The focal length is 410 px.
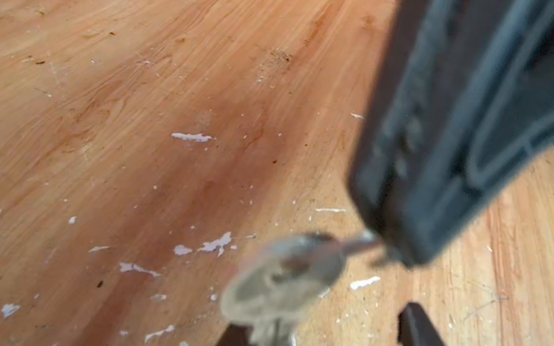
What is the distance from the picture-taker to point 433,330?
88 millimetres

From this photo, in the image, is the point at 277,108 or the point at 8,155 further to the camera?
the point at 277,108

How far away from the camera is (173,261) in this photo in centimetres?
25.2

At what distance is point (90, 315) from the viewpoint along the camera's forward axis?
0.230 meters

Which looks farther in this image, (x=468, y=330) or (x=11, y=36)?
(x=11, y=36)

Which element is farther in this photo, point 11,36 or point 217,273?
point 11,36

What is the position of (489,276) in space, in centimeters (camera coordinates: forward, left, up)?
(25.9, -13.5, -6.0)

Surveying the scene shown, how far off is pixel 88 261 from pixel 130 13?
0.281m

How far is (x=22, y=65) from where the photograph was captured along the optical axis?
1.171 feet

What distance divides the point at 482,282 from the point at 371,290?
2.88 inches

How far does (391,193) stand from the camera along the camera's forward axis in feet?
0.172

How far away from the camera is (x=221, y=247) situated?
26.0cm

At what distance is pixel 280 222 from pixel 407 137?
226mm

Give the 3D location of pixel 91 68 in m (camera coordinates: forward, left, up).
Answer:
(0.363, 0.156, 0.086)

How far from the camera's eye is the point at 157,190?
28.4 centimetres

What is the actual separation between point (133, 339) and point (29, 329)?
0.155 feet

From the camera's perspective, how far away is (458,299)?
24.7cm

